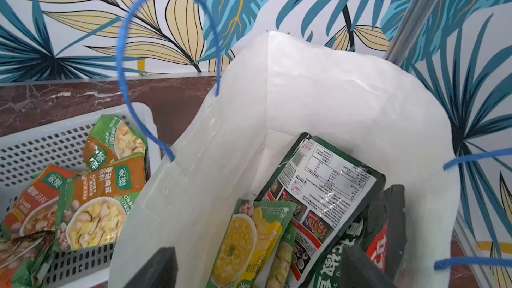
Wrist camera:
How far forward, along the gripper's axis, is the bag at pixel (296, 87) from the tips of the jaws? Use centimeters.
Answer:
about 25.4 cm
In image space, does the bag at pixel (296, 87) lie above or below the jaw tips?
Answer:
above
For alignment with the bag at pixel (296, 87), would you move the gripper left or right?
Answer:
right
